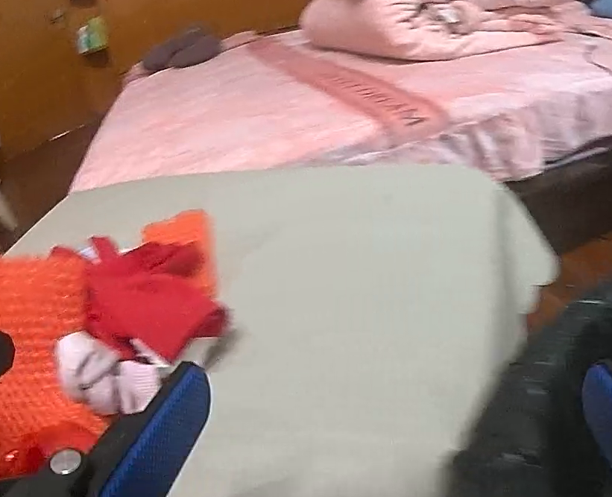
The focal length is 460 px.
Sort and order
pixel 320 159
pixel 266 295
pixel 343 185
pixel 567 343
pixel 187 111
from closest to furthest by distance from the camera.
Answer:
pixel 567 343
pixel 266 295
pixel 343 185
pixel 320 159
pixel 187 111

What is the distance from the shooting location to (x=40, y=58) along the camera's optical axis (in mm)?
3018

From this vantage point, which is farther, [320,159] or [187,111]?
[187,111]

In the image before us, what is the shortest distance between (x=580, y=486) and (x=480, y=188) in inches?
11.17

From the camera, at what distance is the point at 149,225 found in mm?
428

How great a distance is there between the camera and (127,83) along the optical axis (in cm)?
181.1

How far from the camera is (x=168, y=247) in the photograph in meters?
0.343

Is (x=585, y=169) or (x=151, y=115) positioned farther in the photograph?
(x=151, y=115)

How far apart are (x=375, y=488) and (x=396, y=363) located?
81 mm

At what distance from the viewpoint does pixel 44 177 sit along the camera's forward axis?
8.439 ft

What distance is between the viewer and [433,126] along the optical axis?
0.780 m

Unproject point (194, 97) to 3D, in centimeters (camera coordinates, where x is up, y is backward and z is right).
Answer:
(39.9, -116.0, -31.3)

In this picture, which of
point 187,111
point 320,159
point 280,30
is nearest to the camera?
point 320,159

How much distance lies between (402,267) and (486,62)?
88.0 cm

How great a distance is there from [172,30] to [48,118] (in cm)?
136.2

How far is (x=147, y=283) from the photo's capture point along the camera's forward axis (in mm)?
264

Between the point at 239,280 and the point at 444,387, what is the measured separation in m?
0.180

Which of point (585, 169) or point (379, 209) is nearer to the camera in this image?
point (379, 209)

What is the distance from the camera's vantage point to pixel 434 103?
80.8cm

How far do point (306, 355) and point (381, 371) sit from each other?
0.162 feet

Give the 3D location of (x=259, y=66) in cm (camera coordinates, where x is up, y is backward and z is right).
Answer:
(55.7, -133.7, -16.2)

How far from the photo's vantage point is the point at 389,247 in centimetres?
34.7

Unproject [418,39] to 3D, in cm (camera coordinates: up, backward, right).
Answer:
(50.8, -100.2, 25.6)
